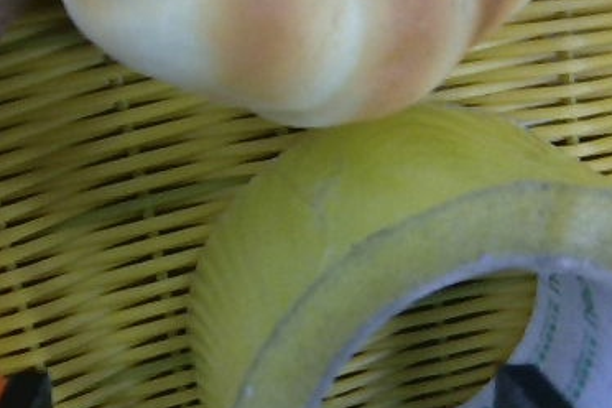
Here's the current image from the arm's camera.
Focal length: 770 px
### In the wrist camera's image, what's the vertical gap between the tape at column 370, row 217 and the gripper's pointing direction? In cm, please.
up: 4.0 cm

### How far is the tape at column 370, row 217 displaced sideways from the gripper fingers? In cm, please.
right: 1.8 cm

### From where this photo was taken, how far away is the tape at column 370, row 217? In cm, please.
14.2 cm

